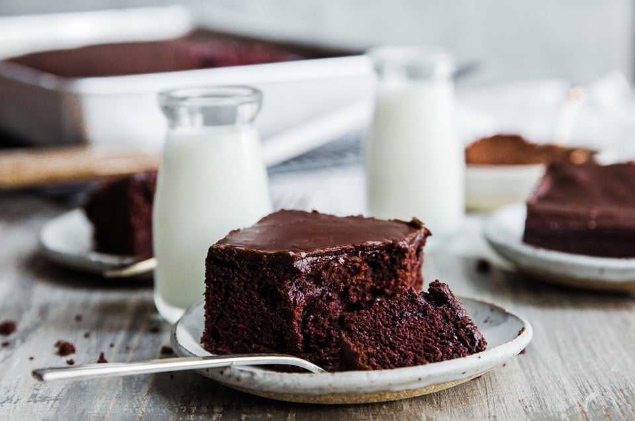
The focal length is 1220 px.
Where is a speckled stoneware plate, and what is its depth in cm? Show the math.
Position in the image: (367, 382)
Edge pixels: (176, 353), (526, 345)
Size in pixels = √((526 − 176)² + (353 − 345)²) = 350 px
Actual size ≈ 14.8 cm
Distance from the camera = focal length × actual size ÷ size in pixels = 1220 × 14.8 ÷ 350 = 51.6 cm
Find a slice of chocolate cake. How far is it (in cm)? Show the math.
Position in the image: (304, 280)
Edge pixels: (205, 316), (429, 234)
Size in pixels = √((429 − 205)² + (316 − 234)²) = 239 px
Actual size ≈ 11.1 cm
Distance from the camera = focal length × actual size ÷ size in pixels = 1220 × 11.1 ÷ 239 = 56.7 cm
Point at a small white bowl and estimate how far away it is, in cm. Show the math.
Position in the image: (499, 185)
Edge pixels: (465, 193), (544, 173)
Size in pixels = √((544 − 465)² + (193 − 173)²) = 81 px
Actual size ≈ 5.7 cm
Distance from the camera = focal length × actual size ÷ size in pixels = 1220 × 5.7 ÷ 81 = 85.9 cm
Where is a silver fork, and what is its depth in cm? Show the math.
Position in the image: (169, 365)
Edge pixels: (34, 373), (326, 371)
Size in pixels = √((326 − 34)² + (373 − 371)²) = 292 px
Actual size ≈ 12.3 cm
Distance from the camera = focal length × actual size ÷ size in pixels = 1220 × 12.3 ÷ 292 = 51.4 cm
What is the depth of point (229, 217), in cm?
63.4
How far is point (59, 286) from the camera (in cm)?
72.2
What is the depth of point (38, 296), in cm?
70.5
